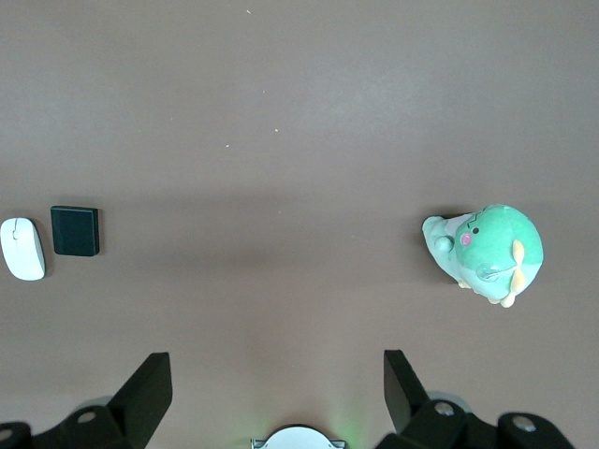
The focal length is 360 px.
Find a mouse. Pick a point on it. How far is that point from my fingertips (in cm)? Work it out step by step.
Where the fingertips would meet: pixel (277, 357), depth ≈ 16.4 cm
Mouse: pixel (23, 249), depth ≈ 61.1 cm
Forward = object depth − fingertip depth = 61.1 − 16.4 = 44.7 cm
Right of the fingertips ≈ -46.2 cm
Down from the fingertips ≈ -2.0 cm
Distance = √(forward² + right² + down²) = √(44.7² + (-46.2)² + (-2.0)²) = 64.3 cm
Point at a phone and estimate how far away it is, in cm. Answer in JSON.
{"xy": [76, 231], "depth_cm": 60.6}
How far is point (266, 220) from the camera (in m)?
0.615
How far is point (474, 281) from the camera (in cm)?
47.3
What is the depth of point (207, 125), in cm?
58.1
